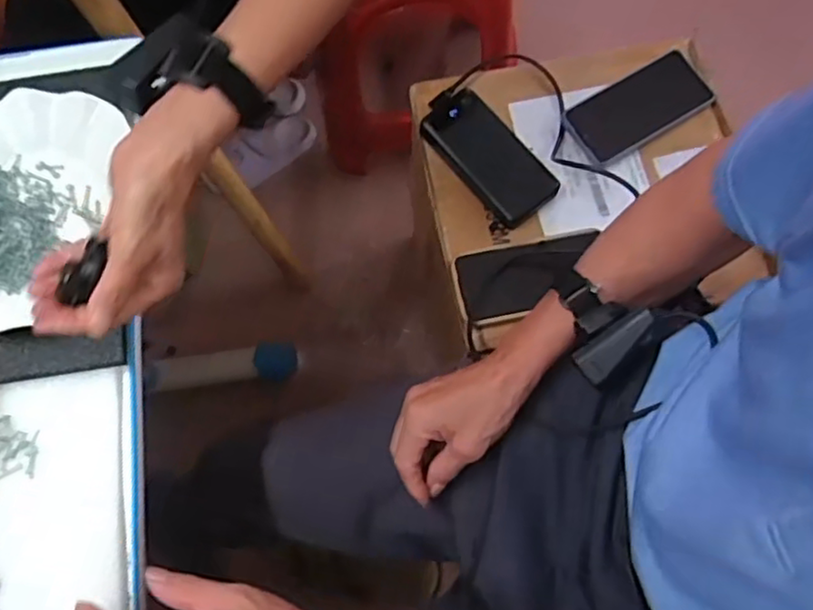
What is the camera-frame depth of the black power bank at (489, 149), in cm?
71.2
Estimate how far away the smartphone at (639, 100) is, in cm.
73.9
